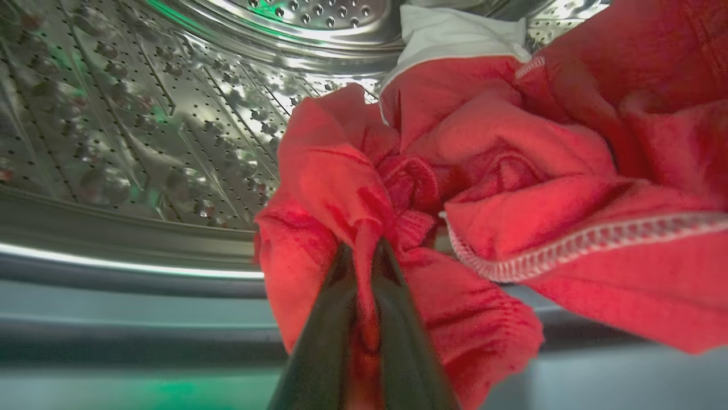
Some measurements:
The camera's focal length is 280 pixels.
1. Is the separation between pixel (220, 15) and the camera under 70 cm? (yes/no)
Yes.
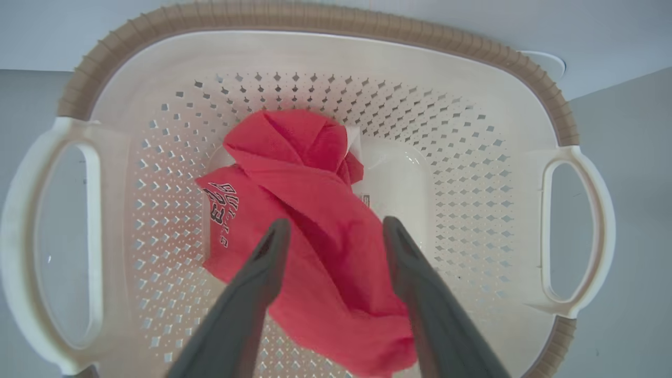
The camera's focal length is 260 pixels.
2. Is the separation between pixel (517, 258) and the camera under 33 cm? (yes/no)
Yes.
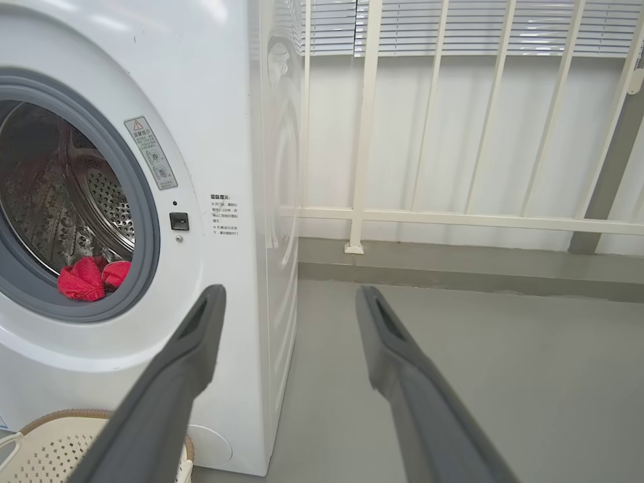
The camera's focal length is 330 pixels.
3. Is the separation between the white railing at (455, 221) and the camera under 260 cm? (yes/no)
Yes.
